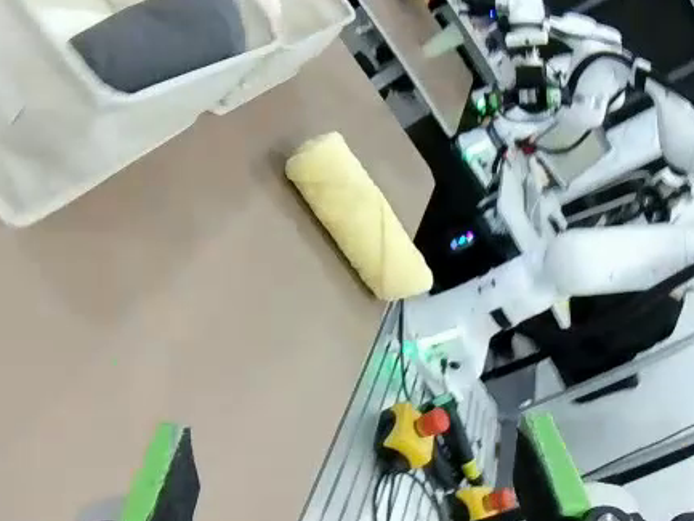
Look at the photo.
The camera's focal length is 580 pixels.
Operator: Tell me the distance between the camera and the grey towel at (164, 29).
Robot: Its depth is about 0.367 metres.
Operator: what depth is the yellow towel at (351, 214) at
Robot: Looks like 0.675 metres.
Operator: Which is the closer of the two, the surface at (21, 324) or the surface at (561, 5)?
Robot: The closer one is the surface at (21, 324).
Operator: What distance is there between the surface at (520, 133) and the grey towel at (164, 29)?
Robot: They're about 1.934 metres apart.
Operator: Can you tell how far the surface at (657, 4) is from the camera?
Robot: The depth is 3.488 metres.
